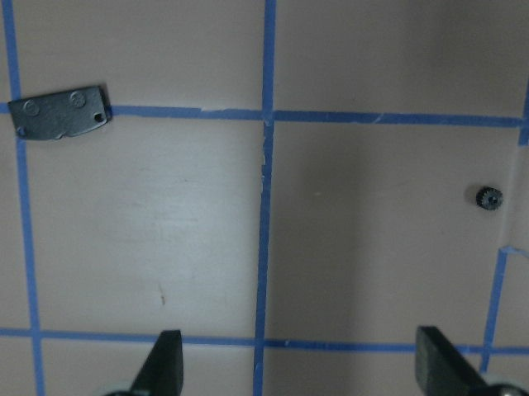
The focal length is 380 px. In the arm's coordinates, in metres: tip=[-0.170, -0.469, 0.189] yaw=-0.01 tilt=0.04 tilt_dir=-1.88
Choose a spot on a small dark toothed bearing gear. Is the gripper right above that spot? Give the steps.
Small dark toothed bearing gear: pixel (489, 198)
Going straight down, the gripper lands at: (283, 222)
Error right in the image: about 0.201 m
Error up in the image: about 0.022 m
Image right, in the arm's axes = (cos(yaw), sin(yaw)) = (cos(-0.01), sin(-0.01)) = (1.000, -0.010)
Image up, in the arm's axes = (-sin(yaw), cos(yaw)) = (0.010, 1.000)
Move = error right * image right + error up * image up = 0.201 * (1.000, -0.010) + 0.022 * (0.010, 1.000) = (0.201, 0.020) m
Target = tip + move = (-0.170, -0.469) + (0.201, 0.020) = (0.031, -0.449) m
Distance to move = sqrt(0.201^2 + 0.020^2) = 0.202 m
Lined up (within 0.02 m)? 0.202 >= 0.02, so no
